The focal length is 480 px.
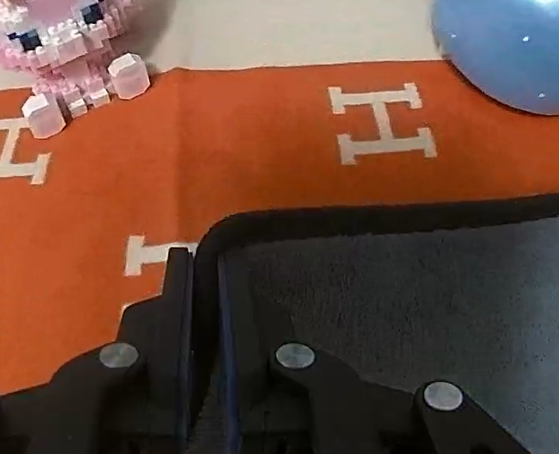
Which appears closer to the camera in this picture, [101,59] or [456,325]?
[456,325]

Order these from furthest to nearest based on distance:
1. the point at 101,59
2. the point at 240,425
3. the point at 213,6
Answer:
the point at 213,6 → the point at 101,59 → the point at 240,425

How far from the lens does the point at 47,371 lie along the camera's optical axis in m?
0.15

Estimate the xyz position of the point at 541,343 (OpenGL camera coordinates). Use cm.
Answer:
(10.1, -4.8, -15.9)

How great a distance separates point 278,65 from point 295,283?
0.11 m

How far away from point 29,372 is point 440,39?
24.1cm

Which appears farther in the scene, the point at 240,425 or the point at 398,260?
the point at 398,260

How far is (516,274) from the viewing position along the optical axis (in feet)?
0.56

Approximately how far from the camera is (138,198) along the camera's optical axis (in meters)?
0.19

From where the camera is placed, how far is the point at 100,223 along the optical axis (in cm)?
18.1

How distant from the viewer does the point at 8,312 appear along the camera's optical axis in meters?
0.16

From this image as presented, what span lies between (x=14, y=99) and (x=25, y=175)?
50mm

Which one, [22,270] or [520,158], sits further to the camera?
[520,158]

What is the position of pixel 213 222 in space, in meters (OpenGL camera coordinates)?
(-0.026, 0.002, -0.185)

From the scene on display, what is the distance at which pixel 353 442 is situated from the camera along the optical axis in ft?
0.21

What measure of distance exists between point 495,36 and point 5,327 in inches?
9.35

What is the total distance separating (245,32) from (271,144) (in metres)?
0.07

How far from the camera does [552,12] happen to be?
167 mm

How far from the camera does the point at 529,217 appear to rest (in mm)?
182

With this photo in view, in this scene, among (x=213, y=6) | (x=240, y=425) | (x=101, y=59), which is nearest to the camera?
(x=240, y=425)

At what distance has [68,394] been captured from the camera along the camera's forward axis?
68mm

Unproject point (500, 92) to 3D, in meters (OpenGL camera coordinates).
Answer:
(0.110, 0.059, -0.208)

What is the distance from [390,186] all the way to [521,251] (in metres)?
0.06
